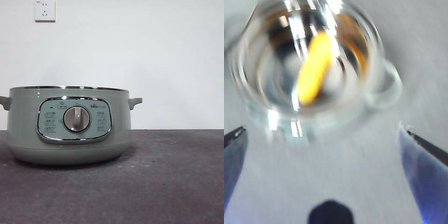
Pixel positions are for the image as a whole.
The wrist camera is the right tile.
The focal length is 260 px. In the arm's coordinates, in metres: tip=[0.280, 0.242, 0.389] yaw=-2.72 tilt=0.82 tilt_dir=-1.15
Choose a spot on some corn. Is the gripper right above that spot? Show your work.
Corn: pixel (314, 67)
Spot straight below the gripper: (325, 193)
Offset right in the image ≈ -0.021 m
Offset up in the image ≈ 0.191 m
Image right, in the arm's axes = (cos(yaw), sin(yaw)) = (cos(-2.72), sin(-2.72)) = (-0.912, -0.409)
Image up, in the arm's axes = (-sin(yaw), cos(yaw)) = (0.409, -0.912)
Move = offset right × image right + offset up × image up = -0.021 × (-0.912, -0.409) + 0.191 × (0.409, -0.912) = (0.097, -0.166) m
New position = tip + move = (0.280, 0.242) + (0.097, -0.166) = (0.377, 0.076) m
Length of the move = √(0.097² + (-0.166)²) = 0.192 m
Lined up (within 0.02 m)? 0.192 ≥ 0.02, so no
